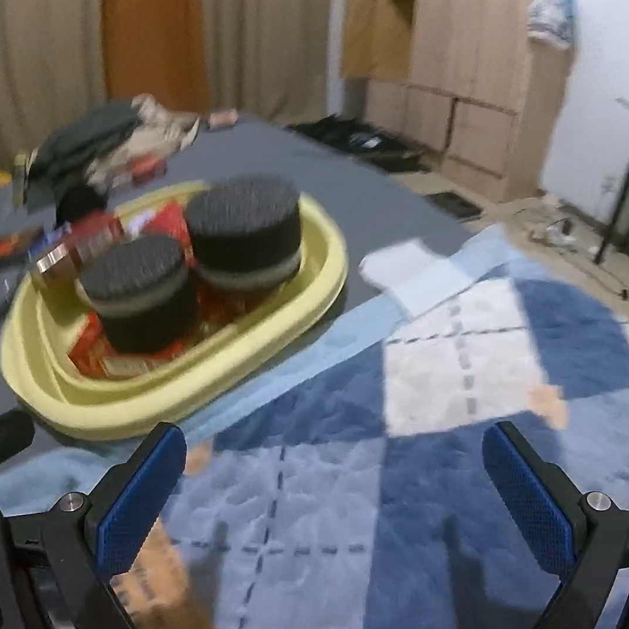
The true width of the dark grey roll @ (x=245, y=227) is 6 centimetres.
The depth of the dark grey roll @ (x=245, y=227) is 18 centimetres.
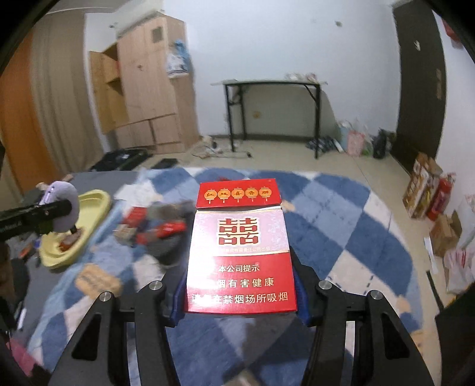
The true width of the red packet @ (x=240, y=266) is 5 centimetres.
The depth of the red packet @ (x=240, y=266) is 9 centimetres.
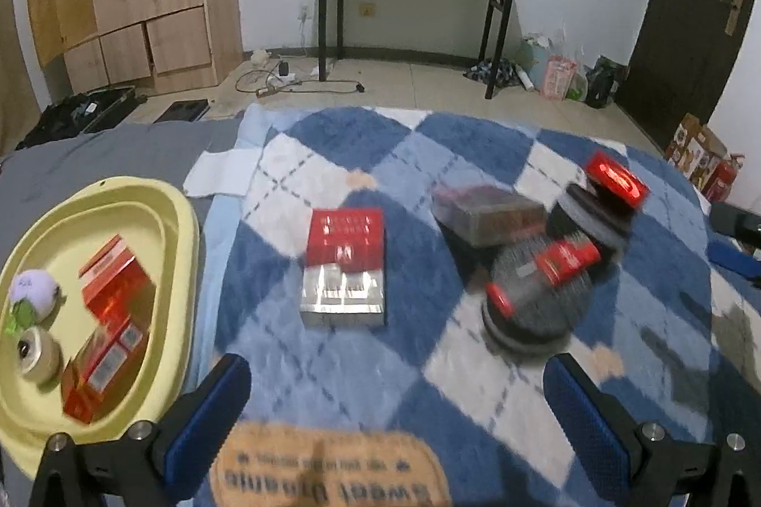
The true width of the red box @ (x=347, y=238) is 6 centimetres.
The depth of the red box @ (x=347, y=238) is 25 centimetres.
